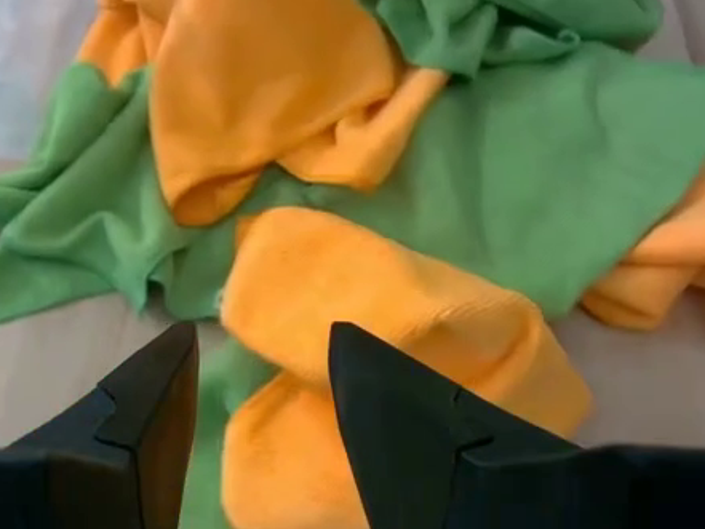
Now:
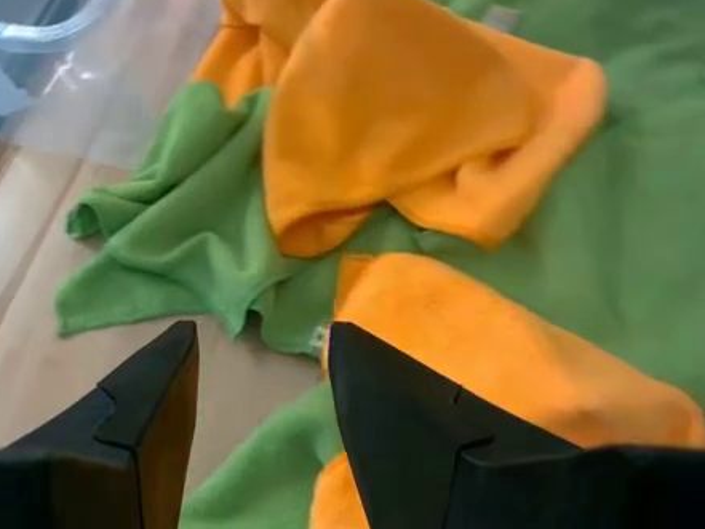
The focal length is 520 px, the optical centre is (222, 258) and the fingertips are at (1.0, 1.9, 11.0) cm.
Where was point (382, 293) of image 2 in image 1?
[268, 246]
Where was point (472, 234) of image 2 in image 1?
[352, 182]
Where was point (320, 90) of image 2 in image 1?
[198, 61]
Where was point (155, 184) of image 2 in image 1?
[44, 170]
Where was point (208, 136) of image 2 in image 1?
[93, 117]
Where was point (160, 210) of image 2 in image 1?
[51, 194]
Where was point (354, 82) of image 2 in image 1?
[229, 50]
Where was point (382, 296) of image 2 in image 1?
[269, 249]
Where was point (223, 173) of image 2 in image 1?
[112, 152]
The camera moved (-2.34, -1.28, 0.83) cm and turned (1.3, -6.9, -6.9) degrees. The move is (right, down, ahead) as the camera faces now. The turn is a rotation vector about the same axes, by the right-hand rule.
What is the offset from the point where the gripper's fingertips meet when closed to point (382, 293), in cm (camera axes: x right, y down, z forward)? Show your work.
In image 1: (268, 246)
Lens distortion: small
Without the rotation = (268, 246) rotated by (-1.3, 6.9, 6.9) degrees = (332, 267)
Disparity in x = 332 - 382 = -50 px
Pixels from centre = 332 - 222 = 110 px
Depth = (focal length × move right - pixels from centre × move ahead) / disparity = (520 × (-2.34) - 110 × 0.83) / (-50) = (-1216.8 - 91.3) / (-50) = -1308.1 / (-50) = 26.2 cm
Right of the camera = (x - centre x) × depth / focal length = (382 - 222) × 26.2 / 520 = 8.1 cm
Down from the camera = (y - centre y) × depth / focal length = (293 - 258) × 26.2 / 520 = 1.8 cm
Offset = (right, down, depth) - fingertips = (8.1, 1.8, 26.2) - (1.0, 1.9, 11.0) = (7.1, -0.1, 15.2) cm
Would closing now pinch that exact spot? no
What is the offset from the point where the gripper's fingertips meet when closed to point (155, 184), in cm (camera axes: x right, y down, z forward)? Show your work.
In image 1: (44, 170)
Lens distortion: small
Without the rotation = (44, 170) rotated by (-1.3, 6.9, 6.9) degrees = (122, 168)
Disparity in x = 122 - 155 = -33 px
Pixels from centre = 122 - 222 = -100 px
Depth = (focal length × move right - pixels from centre × move ahead) / disparity = (520 × (-2.34) - (-100) × 0.83) / (-33) = (-1216.8 - (-83)) / (-33) = -1133.8 / (-33) = 34.4 cm
Right of the camera = (x - centre x) × depth / focal length = (155 - 222) × 34.4 / 520 = -4.4 cm
Down from the camera = (y - centre y) × depth / focal length = (184 - 258) × 34.4 / 520 = -4.9 cm
Offset = (right, down, depth) - fingertips = (-4.4, -4.9, 34.4) - (1.0, 1.9, 11.0) = (-5.4, -6.8, 23.4) cm
Would closing now pinch that exact spot? no
